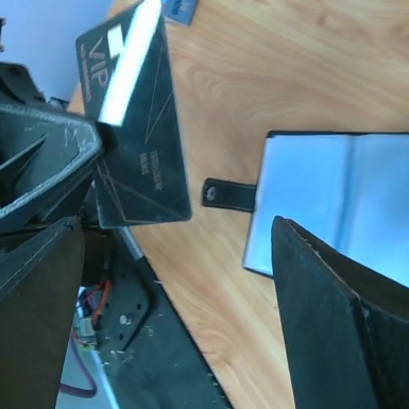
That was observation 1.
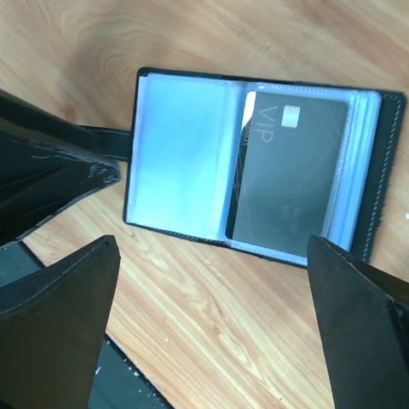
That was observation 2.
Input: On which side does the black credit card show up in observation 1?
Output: left
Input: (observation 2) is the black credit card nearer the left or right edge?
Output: right
